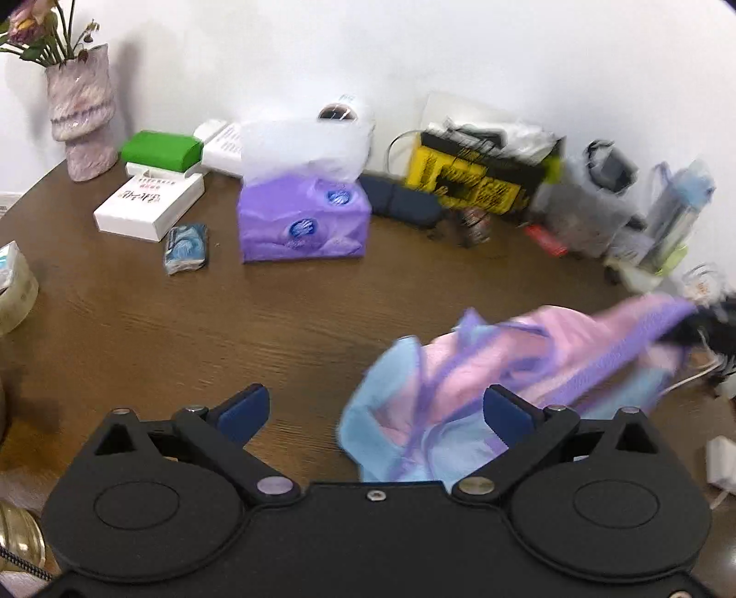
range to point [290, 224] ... 32.2 centimetres
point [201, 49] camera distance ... 38.4 centimetres
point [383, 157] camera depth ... 51.1 centimetres
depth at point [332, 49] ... 39.6 centimetres
